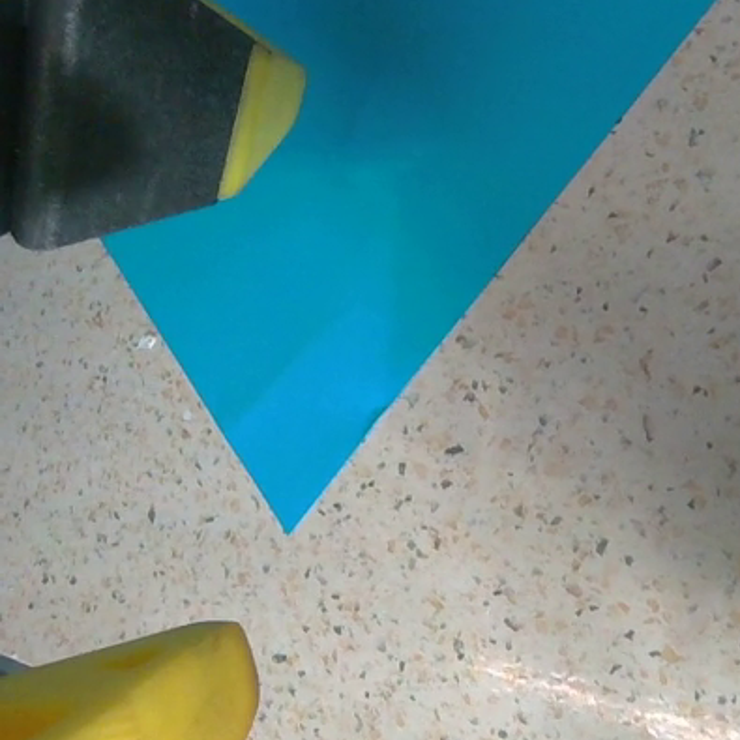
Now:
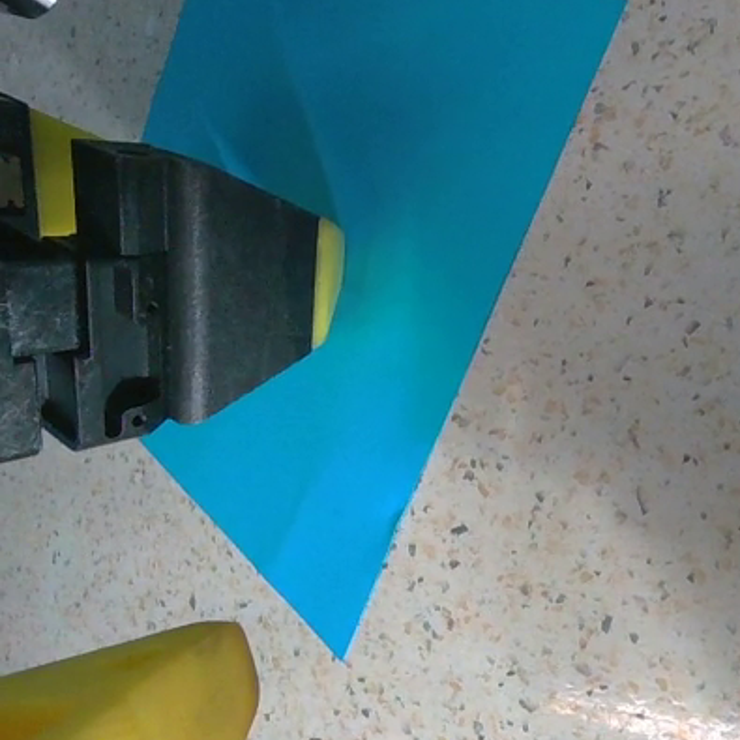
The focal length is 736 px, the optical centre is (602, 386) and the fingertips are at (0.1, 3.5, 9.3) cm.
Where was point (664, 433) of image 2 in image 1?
[676, 364]
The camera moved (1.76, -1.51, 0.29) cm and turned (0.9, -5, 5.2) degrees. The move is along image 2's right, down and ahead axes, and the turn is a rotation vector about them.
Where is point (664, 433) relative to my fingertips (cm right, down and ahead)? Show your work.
Same point in image 1: (676, 364)
Lens distortion: small
Without the rotation = (676, 364) rotated by (-0.9, 5, -5.2) degrees = (740, 366)
Disparity in x = 740 − 664 = 76 px
Pixels from centre = 740 − 602 = 138 px
Depth = (focal length × move right − pixels from centre × move ahead) / disparity = (736 × 1.76 − 138 × 0.29) / 76 = (1295.36 − 40.02) / 76 = 1255.34 / 76 = 16.5 cm
Right of the camera = (x − centre x) × depth / focal length = (664 − 602) × 16.5 / 736 = 1.4 cm
Down from the camera = (y − centre y) × depth / focal length = (433 − 386) × 16.5 / 736 = 1.1 cm
From the fingertips = (right, down, depth) − fingertips = (1.4, 1.1, 16.5) − (0.1, 3.5, 9.3) = (1.3, -2.4, 7.2) cm
Between the fingers? no
